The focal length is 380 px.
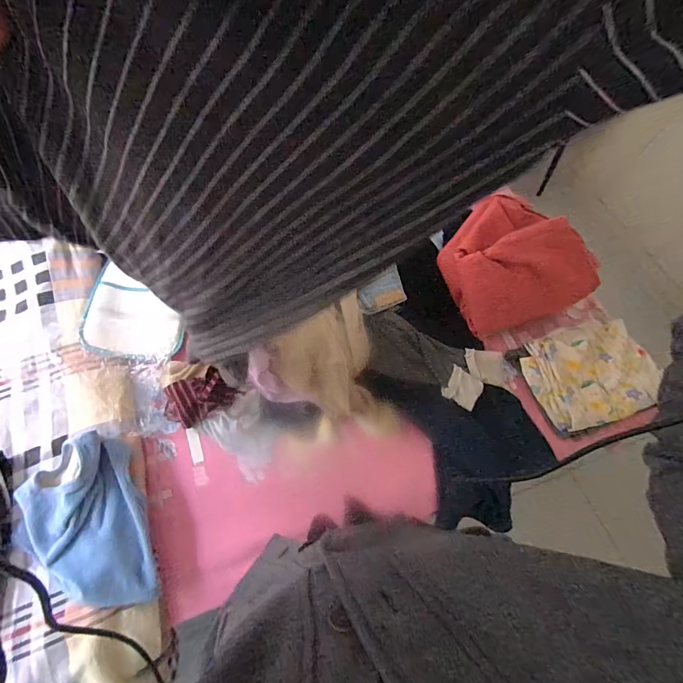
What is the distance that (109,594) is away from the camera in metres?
0.61

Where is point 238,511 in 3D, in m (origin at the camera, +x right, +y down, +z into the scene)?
(-0.212, 0.347, 0.781)

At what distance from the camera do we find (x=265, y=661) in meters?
0.20

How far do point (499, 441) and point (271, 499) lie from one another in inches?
20.14

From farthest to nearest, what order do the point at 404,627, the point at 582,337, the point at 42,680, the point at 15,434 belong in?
1. the point at 582,337
2. the point at 15,434
3. the point at 42,680
4. the point at 404,627

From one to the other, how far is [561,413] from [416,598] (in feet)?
2.63

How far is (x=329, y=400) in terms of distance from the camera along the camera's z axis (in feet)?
2.61

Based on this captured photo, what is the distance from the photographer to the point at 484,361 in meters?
0.92

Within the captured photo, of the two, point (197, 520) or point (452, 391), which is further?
point (452, 391)

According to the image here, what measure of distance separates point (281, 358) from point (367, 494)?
32.8 cm

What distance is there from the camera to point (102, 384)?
752 mm

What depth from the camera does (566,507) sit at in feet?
2.84

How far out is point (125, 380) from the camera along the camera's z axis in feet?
2.55

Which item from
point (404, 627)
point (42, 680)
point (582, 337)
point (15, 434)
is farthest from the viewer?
point (582, 337)

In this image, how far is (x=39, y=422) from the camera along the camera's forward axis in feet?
2.37

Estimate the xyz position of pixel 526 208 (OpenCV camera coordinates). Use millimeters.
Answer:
(403, -291, 844)

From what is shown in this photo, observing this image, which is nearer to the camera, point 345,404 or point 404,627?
point 404,627

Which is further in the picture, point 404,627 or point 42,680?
point 42,680

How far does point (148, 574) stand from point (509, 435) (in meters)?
0.76

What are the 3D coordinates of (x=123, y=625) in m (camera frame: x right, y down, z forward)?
(-0.361, 0.469, 0.629)

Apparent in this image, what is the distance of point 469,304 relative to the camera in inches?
36.73

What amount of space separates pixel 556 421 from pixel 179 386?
0.82 metres

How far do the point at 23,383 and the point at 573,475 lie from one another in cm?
115.9
